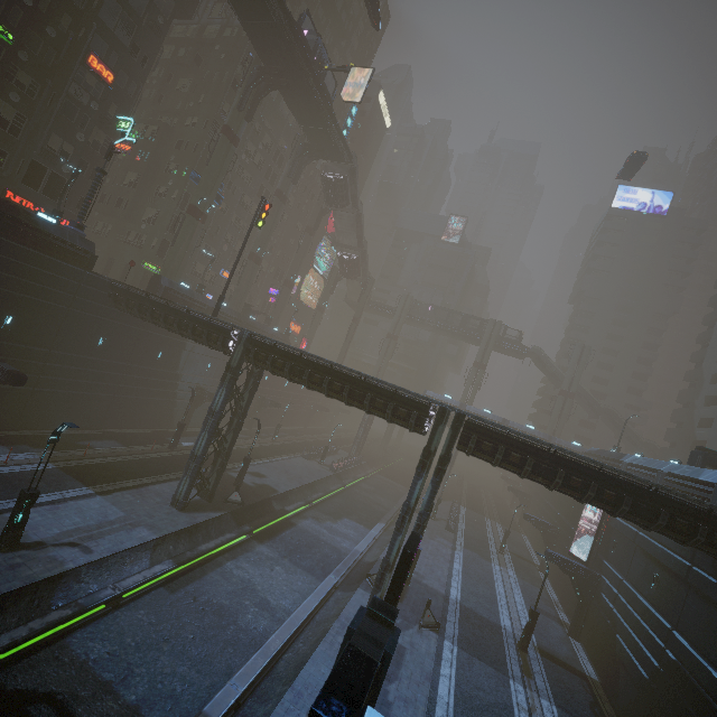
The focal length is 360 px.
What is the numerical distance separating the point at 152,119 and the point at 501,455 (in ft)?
179

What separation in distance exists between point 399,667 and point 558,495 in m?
34.2

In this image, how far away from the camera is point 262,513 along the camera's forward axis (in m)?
28.2

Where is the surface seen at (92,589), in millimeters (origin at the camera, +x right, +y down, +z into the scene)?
(-11446, 9952, 15422)

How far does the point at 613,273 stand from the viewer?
235ft

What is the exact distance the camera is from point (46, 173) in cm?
2941

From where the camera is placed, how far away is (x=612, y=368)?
69.1m

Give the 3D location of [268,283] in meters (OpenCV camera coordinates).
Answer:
(-15.08, -12.46, 59.94)

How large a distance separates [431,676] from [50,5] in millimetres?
51074

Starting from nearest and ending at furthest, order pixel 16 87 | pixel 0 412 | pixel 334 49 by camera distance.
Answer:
pixel 0 412 → pixel 16 87 → pixel 334 49

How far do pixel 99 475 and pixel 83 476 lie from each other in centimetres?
93

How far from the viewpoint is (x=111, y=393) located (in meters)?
30.2

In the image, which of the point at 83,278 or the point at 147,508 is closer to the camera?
the point at 147,508

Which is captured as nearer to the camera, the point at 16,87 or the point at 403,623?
the point at 403,623

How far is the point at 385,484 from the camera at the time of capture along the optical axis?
173 feet

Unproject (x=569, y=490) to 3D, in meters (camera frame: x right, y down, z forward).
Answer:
(9.66, 6.02, 16.39)

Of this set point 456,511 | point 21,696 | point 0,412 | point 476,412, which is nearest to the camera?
point 21,696

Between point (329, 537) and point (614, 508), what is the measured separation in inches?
819

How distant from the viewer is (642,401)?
214ft

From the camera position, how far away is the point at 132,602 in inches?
626

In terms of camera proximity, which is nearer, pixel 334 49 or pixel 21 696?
pixel 21 696

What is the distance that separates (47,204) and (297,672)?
39190 mm

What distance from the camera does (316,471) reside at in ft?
138
